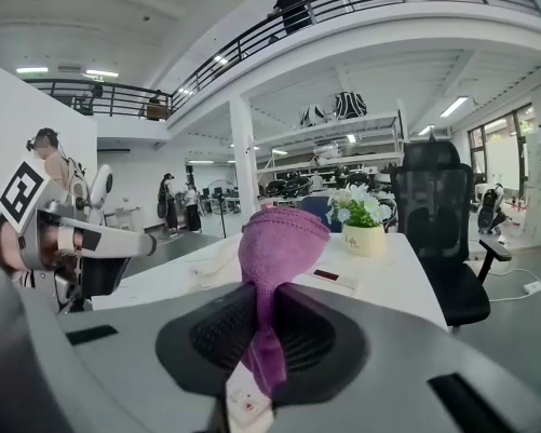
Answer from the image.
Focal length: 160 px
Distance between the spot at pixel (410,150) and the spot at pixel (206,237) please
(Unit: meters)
3.69

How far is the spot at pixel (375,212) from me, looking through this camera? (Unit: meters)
0.34

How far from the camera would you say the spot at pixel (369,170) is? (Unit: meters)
5.18

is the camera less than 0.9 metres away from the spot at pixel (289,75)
no

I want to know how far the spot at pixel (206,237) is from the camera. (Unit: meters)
3.52

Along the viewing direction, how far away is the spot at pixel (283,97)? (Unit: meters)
2.64

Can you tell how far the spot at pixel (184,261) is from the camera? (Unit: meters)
0.51

